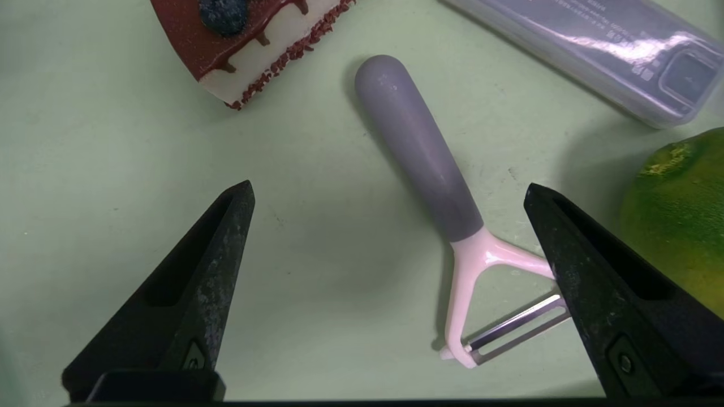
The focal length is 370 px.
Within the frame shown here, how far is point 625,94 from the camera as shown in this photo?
15.0 cm

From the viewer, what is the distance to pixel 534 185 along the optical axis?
117mm

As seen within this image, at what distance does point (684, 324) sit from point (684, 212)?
0.073 meters

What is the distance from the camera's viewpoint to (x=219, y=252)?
9.1cm

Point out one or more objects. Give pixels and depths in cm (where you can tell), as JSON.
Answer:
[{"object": "grey-handled peeler", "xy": [430, 170], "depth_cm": 15.2}, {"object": "green tray", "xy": [113, 141], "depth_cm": 17.5}, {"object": "clear plastic case", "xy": [593, 51]}, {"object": "cake slice", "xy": [248, 39], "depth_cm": 12.7}]

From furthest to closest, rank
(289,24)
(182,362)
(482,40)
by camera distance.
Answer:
(482,40) > (289,24) > (182,362)

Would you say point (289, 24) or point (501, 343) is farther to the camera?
point (501, 343)

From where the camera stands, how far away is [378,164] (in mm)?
170

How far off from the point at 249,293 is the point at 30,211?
11.8cm

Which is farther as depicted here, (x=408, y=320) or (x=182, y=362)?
(x=408, y=320)

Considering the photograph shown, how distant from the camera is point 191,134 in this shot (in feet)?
0.568

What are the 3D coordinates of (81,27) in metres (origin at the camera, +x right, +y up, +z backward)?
(-0.133, 0.085, -0.172)

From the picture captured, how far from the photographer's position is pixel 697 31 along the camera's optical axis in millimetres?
146

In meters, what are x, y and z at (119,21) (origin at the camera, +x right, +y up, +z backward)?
(-0.115, 0.087, -0.171)

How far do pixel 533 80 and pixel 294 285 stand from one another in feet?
0.479

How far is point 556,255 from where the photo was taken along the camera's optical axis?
102 millimetres

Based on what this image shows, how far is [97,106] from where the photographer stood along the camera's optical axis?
0.175 meters

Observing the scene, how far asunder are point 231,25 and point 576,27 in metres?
0.134
